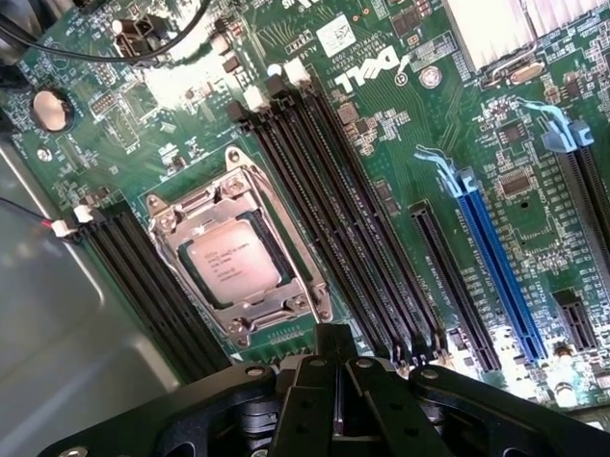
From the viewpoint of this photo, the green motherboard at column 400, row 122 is 16.2 cm away.
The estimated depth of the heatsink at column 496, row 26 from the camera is 13.3 cm.
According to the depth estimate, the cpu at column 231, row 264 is 19.8 cm from the camera.
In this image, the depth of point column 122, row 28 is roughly 16.4 cm.
